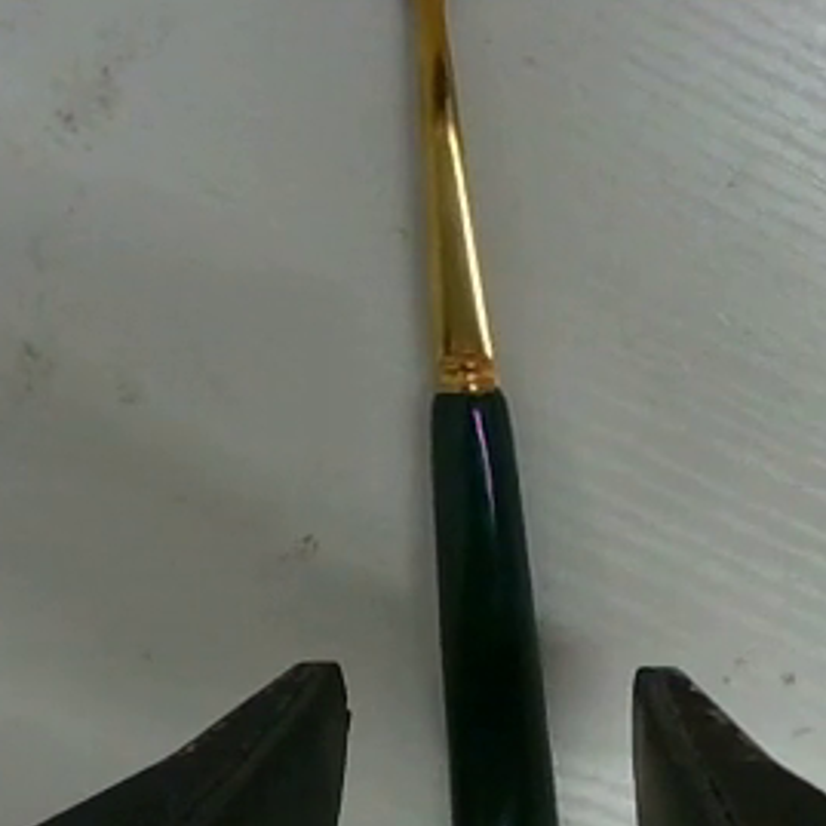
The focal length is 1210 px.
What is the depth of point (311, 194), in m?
0.15
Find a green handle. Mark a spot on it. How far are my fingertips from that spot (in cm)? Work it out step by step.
Where the fingertips would meet: at (504, 692), depth ≈ 14.9 cm
Green handle: at (498, 781), depth ≈ 16.5 cm
Ahead = object depth - fingertip depth = 16.5 - 14.9 = 1.6 cm
Right of the fingertips ≈ -0.1 cm
Down from the fingertips ≈ 1.4 cm
Straight-line distance = √(ahead² + right² + down²) = √(1.6² + (-0.1)² + 1.4²) = 2.1 cm
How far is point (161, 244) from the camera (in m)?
0.15
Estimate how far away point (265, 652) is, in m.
0.17
